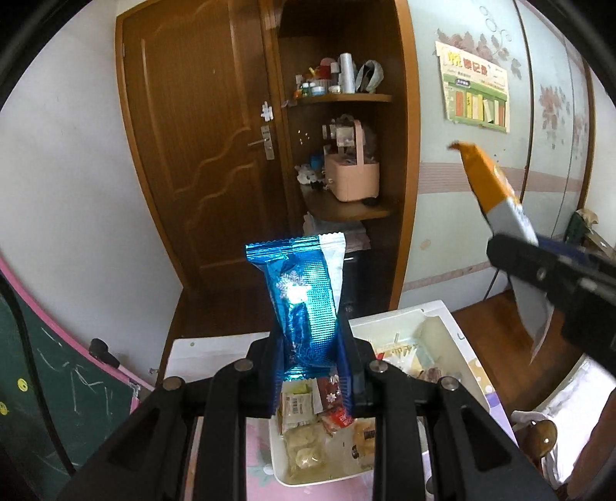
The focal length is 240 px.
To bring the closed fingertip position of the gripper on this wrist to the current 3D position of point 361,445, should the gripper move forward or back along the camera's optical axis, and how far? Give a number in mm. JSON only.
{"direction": "forward", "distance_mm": 108}

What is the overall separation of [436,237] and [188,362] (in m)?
0.943

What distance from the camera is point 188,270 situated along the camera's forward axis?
1.505 m

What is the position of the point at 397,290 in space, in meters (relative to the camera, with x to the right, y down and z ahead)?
(0.397, 0.129, 0.969)

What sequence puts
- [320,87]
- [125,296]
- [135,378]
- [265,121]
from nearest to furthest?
[135,378] → [320,87] → [125,296] → [265,121]

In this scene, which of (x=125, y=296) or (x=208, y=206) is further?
(x=208, y=206)

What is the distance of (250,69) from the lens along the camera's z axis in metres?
0.876

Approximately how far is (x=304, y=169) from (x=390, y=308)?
807mm

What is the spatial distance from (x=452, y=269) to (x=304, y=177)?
85.5 centimetres

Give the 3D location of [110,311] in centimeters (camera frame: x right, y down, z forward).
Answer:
(-85.1, 21.9, 74.6)

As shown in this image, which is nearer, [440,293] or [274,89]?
[274,89]

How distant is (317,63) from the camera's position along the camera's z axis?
0.879 meters

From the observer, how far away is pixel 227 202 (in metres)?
1.286

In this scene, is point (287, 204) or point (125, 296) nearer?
point (125, 296)

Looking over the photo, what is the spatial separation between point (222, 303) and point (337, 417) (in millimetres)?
1358

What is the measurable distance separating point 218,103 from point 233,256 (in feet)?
3.097

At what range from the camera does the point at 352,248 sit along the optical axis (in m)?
1.100

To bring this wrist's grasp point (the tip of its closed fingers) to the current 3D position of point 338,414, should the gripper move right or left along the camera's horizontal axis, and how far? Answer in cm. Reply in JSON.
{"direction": "right", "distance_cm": 4.7}

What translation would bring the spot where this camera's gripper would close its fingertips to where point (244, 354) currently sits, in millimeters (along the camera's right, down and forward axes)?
(-128, 159, 320)

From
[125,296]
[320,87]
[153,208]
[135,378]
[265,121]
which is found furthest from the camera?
[153,208]

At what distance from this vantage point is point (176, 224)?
130.4cm

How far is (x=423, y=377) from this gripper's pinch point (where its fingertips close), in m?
0.302

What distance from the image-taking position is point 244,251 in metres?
1.488

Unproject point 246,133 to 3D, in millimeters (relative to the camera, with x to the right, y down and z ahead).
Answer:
(-312, -665, 1080)

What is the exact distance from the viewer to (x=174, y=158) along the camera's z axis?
107.8cm

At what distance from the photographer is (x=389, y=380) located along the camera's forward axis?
63mm

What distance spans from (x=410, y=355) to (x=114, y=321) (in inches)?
43.58
